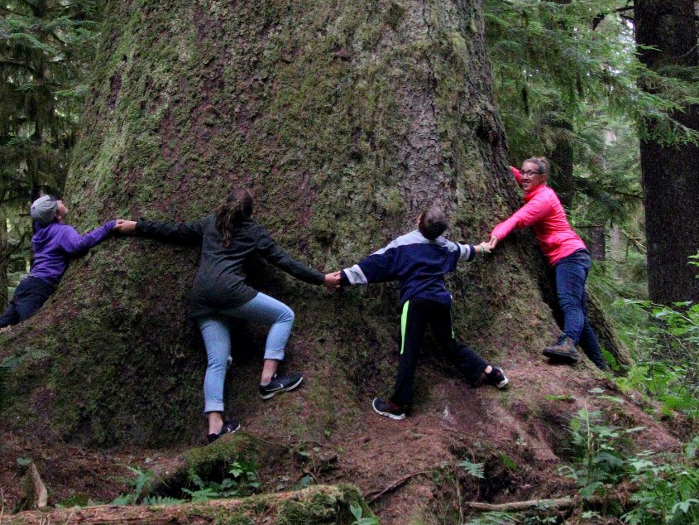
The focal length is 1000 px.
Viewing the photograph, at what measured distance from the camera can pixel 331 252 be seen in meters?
6.14

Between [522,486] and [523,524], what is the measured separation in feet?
1.25

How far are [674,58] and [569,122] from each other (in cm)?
155

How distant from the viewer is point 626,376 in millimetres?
6795

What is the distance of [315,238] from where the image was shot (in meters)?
6.16

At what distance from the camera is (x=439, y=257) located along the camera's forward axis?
5.96m

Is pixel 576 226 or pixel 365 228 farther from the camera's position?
pixel 576 226

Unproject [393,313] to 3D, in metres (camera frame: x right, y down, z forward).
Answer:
(0.26, 0.30, 6.16)

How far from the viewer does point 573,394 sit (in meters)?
5.97

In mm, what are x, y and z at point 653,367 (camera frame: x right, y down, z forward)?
(2148, 730, 7353)

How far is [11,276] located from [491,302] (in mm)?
9885

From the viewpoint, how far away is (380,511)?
515cm

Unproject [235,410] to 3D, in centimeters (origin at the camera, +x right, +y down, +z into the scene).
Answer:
(-68, 86, 588)

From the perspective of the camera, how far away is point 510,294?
651cm

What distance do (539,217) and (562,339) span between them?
0.91 metres

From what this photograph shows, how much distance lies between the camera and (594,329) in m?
7.20

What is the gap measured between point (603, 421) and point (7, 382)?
3371 millimetres

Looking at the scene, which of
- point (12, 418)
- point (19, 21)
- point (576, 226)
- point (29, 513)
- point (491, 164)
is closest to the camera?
point (29, 513)

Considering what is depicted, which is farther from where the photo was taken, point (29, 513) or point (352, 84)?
point (352, 84)

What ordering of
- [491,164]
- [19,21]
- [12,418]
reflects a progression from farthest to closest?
[19,21] → [491,164] → [12,418]

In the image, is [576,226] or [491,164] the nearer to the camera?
[491,164]

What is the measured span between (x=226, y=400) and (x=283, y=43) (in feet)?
7.53

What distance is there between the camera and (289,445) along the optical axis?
5.54 metres
